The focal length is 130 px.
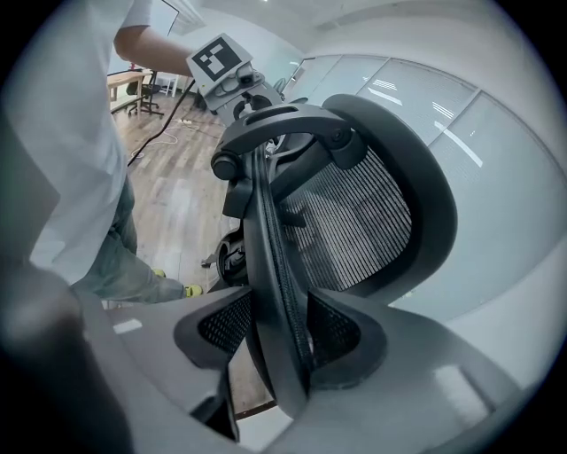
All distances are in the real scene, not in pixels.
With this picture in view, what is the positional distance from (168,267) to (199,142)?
7.205 ft

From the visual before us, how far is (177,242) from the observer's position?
105.8 centimetres

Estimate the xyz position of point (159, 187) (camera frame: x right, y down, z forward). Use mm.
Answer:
(-1400, -422, 1183)

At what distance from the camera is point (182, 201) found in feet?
4.205

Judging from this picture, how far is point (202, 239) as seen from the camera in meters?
1.217

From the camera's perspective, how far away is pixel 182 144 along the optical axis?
1709 millimetres

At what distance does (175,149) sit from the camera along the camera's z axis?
1.585m

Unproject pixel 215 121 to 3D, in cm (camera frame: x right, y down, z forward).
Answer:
(-170.0, -260.1, 270.2)

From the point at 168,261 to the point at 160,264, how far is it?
0.249 feet

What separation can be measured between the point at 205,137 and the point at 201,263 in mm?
2427

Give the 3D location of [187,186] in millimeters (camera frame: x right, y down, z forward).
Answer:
(-1172, -466, 1415)

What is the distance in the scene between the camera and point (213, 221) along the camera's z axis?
1.393 metres

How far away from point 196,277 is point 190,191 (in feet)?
3.366

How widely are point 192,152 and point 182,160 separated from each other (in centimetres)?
31.7

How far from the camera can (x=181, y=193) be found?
4.329 ft

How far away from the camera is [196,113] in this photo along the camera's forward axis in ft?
8.088

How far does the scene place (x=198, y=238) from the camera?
3.936 feet

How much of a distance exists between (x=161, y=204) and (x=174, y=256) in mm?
604
